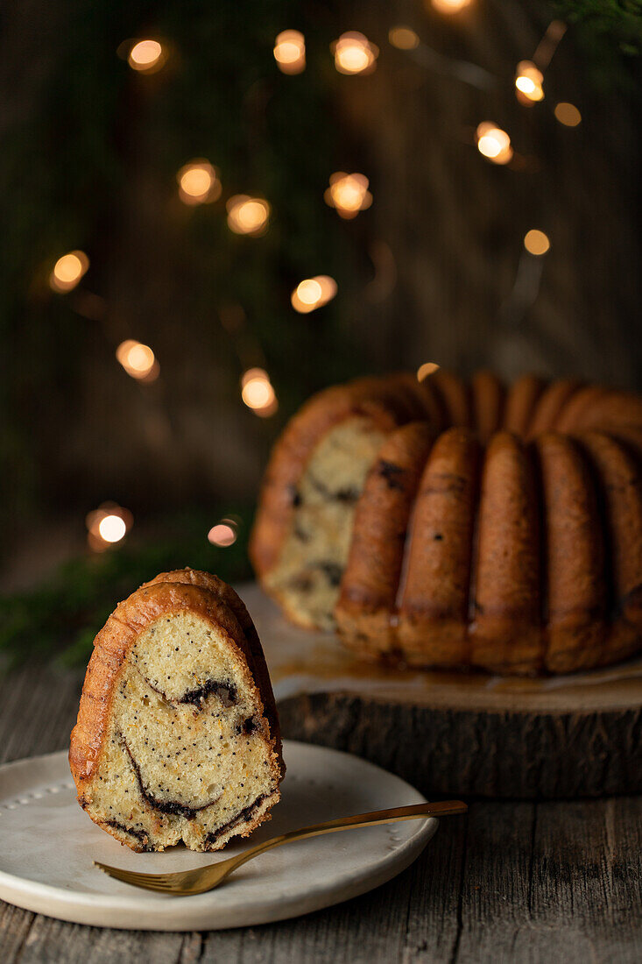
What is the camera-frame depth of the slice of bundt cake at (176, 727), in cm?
91.0
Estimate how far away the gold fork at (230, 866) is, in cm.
88.9
